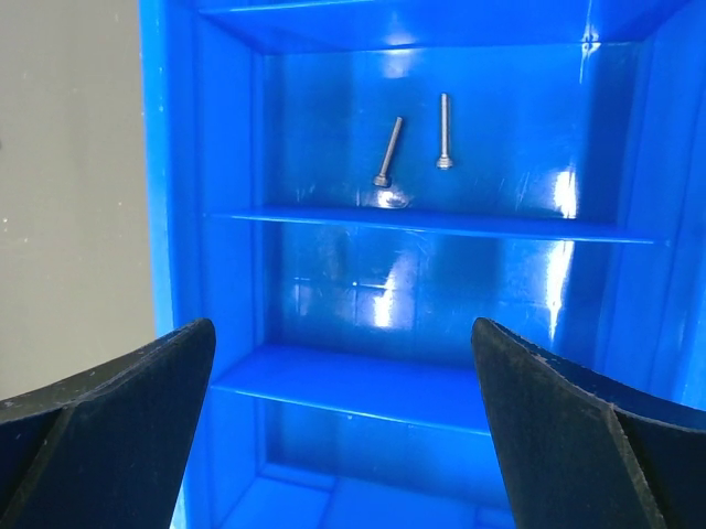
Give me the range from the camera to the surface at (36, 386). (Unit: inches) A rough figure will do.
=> 13 in
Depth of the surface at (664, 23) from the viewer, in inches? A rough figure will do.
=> 6 in
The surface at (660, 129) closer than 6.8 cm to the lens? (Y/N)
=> N
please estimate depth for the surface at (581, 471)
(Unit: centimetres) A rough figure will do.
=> 8 cm
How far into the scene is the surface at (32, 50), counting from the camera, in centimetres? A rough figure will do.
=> 27 cm
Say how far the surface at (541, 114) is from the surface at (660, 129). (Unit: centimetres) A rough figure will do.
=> 5 cm
